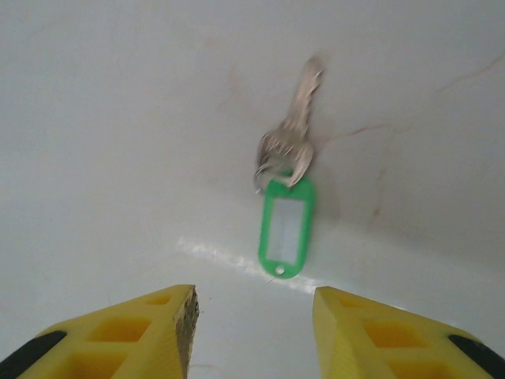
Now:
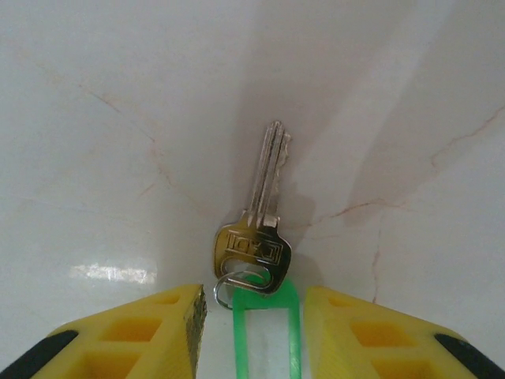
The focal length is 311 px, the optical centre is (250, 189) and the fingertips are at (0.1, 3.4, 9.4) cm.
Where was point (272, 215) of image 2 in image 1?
[302, 125]
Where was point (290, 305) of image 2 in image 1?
[306, 199]
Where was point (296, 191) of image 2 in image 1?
[322, 112]
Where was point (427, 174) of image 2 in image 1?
[430, 106]
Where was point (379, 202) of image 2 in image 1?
[387, 126]
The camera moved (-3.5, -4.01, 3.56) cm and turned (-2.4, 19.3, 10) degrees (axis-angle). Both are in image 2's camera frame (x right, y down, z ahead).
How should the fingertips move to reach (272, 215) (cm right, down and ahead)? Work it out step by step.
In image 1: (302, 125)
Lens distortion: small
Corrected for the turn = (302, 125) rotated by (2.4, -19.3, -10) degrees = (183, 112)
Shift in y = 112 - 215 = -103 px
Pixels from centre = 112 - 189 = -77 px
Depth = (focal length * move down - pixels from centre * move ahead) / shift = (311 * (-4.01) - (-77) * 3.56) / (-103) = (-1247.11 - (-274.12)) / (-103) = -972.99 / (-103) = 9.4 cm
Right of the camera = (x - centre x) * depth / focal length = (272 - 250) * 9.4 / 311 = 0.7 cm
Down from the camera = (y - centre y) * depth / focal length = (215 - 189) * 9.4 / 311 = 0.8 cm
From the fingertips = (right, down, depth) - fingertips = (0.7, 0.8, 9.4) - (0.1, 3.4, 9.4) = (0.6, -2.6, 0.0) cm
Would the fingertips close on that exact spot? no
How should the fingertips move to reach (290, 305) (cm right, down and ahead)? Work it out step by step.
In image 1: (306, 199)
Lens distortion: small
Corrected for the turn = (306, 199) rotated by (2.4, -19.3, -10) degrees = (200, 185)
Shift in y = 185 - 305 = -120 px
Pixels from centre = 185 - 189 = -4 px
Depth = (focal length * move down - pixels from centre * move ahead) / shift = (311 * (-4.01) - (-4) * 3.56) / (-120) = (-1247.11 - (-14.24)) / (-120) = -1232.87 / (-120) = 10.3 cm
Right of the camera = (x - centre x) * depth / focal length = (290 - 250) * 10.3 / 311 = 1.3 cm
Down from the camera = (y - centre y) * depth / focal length = (305 - 189) * 10.3 / 311 = 3.8 cm
From the fingertips = (right, down, depth) - fingertips = (1.3, 3.8, 10.3) - (0.1, 3.4, 9.4) = (1.2, 0.4, 0.9) cm
Would the fingertips close on that exact spot? maybe
